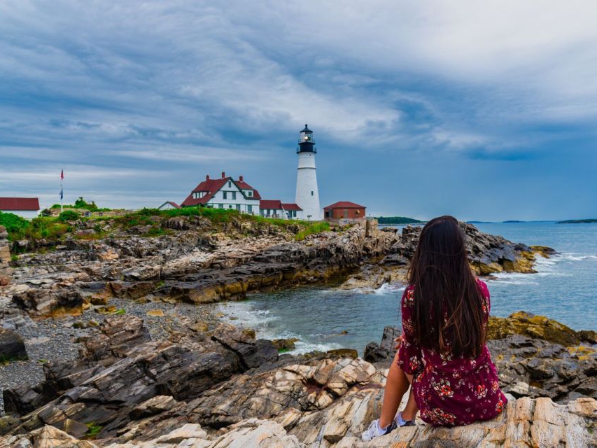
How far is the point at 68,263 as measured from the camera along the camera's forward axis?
111 feet

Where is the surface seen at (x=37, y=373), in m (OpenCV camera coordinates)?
(-7.75, 4.44, 12.16)

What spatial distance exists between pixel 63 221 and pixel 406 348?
53006 mm

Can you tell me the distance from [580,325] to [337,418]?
2131 cm

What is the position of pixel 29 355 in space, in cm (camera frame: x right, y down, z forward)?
(-883, 431, 1342)

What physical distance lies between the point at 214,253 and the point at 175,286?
1063 centimetres

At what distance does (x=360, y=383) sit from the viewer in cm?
804

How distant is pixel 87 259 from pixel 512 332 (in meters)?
35.0

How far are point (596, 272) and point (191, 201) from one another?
58.2 metres

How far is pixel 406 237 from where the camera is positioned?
47367mm

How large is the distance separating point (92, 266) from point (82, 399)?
2523cm

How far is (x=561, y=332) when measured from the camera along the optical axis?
53.7 ft

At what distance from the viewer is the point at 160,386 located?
9.41m

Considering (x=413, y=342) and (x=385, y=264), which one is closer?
(x=413, y=342)

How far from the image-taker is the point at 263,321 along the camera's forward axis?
883 inches

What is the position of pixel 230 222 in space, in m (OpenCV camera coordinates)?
(-8.94, -0.12, 53.59)

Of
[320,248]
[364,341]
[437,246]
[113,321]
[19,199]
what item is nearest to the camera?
[437,246]

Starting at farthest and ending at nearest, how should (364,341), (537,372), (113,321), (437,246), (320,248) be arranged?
1. (320,248)
2. (364,341)
3. (113,321)
4. (537,372)
5. (437,246)

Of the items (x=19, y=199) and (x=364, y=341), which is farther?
(x=19, y=199)

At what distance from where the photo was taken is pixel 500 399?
14.4 ft

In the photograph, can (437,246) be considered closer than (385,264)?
Yes

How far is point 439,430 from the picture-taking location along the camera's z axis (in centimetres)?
426

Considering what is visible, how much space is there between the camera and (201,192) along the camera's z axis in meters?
69.3
